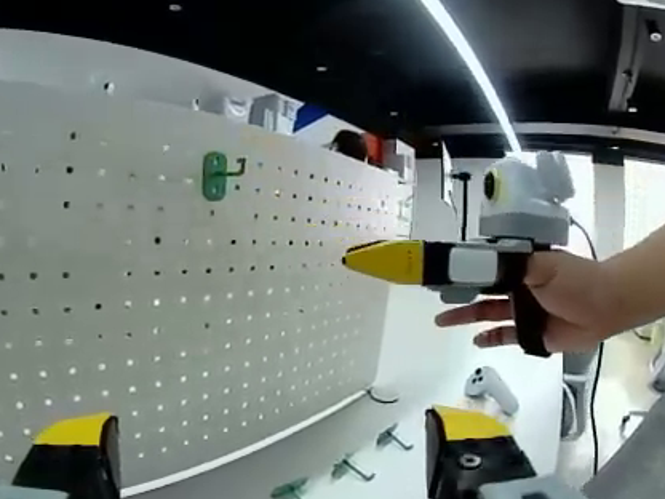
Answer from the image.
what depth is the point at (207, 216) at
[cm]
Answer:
28.2 cm
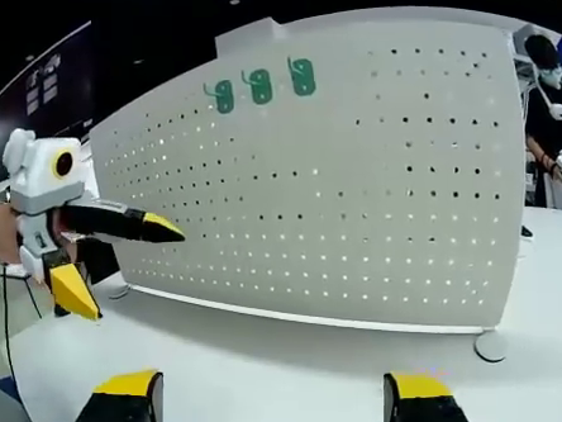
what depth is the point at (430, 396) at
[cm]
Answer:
6.6 cm
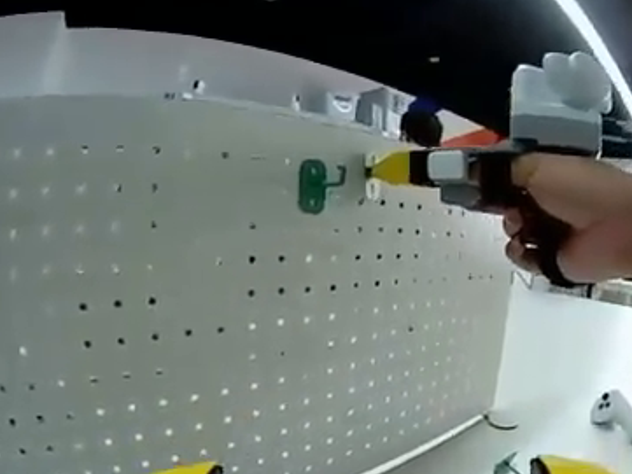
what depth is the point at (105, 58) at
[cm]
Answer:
219.7 cm
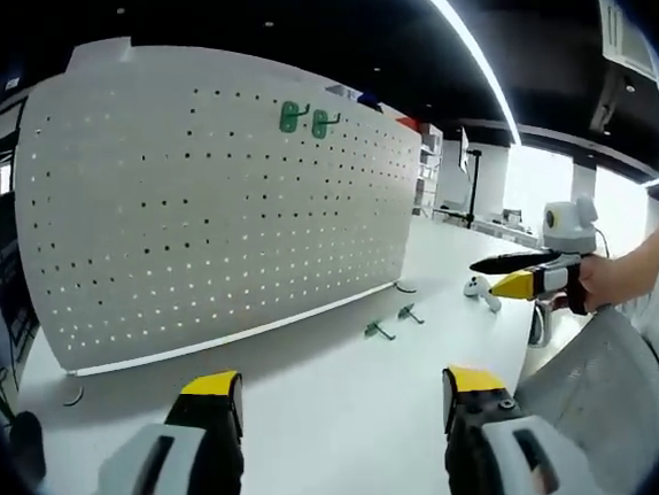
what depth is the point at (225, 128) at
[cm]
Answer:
24.2 cm
